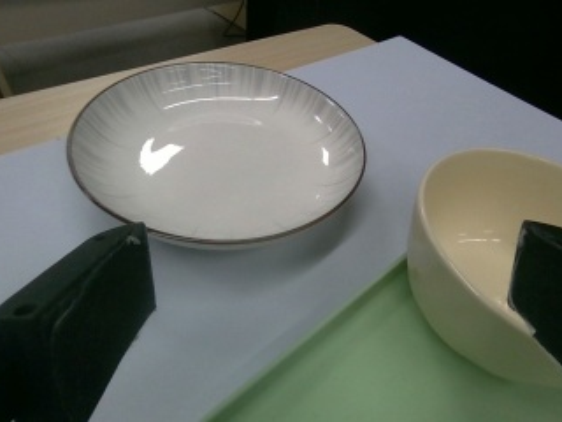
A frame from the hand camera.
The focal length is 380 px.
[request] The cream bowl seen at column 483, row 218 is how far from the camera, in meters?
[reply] 0.223
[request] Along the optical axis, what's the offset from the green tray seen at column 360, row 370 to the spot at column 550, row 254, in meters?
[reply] -0.110
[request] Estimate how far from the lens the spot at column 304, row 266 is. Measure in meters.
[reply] 0.217
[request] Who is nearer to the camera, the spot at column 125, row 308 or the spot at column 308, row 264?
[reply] spot at column 125, row 308
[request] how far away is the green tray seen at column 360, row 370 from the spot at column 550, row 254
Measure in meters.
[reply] 0.129
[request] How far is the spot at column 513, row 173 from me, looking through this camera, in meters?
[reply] 0.211
